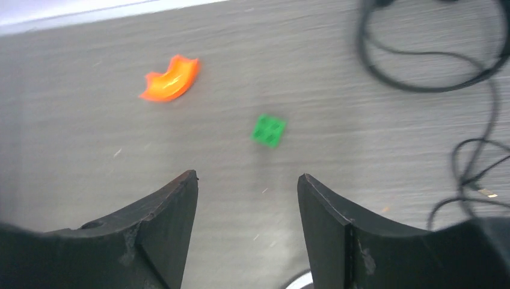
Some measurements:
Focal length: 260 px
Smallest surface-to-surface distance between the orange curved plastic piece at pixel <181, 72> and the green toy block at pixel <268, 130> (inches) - 4.1 inches
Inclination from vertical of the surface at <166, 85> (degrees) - 82 degrees
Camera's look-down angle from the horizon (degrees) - 77 degrees
